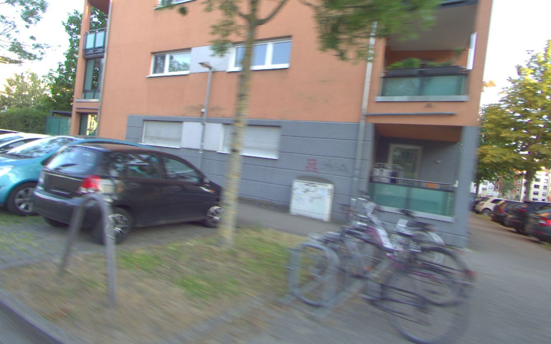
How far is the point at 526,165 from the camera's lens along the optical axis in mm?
20896

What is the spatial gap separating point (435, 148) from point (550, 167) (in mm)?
15380

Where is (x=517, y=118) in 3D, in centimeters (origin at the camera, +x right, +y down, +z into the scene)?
(1495, -317, 2112)

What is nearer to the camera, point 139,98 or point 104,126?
point 139,98

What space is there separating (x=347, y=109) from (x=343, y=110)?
13 cm

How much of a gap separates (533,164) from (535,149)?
1873 millimetres

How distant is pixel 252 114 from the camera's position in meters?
11.2

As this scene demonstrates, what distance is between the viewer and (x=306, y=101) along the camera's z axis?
1027 cm

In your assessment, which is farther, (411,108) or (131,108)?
(131,108)

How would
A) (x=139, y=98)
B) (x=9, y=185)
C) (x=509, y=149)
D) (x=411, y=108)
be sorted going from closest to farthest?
(x=9, y=185) → (x=411, y=108) → (x=139, y=98) → (x=509, y=149)

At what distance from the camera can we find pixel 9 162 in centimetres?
602

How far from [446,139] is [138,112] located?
12.1m

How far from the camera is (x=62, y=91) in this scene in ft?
76.2

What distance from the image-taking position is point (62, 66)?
2384 centimetres

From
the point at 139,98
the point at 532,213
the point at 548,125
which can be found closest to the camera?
the point at 532,213

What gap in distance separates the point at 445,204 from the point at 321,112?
4069 millimetres

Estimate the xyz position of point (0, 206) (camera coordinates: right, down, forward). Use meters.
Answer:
(-4.87, 0.60, 5.89)

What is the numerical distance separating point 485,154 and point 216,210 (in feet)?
61.7

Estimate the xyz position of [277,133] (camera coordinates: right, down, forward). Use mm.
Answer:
(63, -1184, 10929)

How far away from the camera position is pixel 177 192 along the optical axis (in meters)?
6.08

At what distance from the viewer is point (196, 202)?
21.3 feet

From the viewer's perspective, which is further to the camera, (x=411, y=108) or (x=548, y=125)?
(x=548, y=125)

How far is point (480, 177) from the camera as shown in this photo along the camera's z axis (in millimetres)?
34188
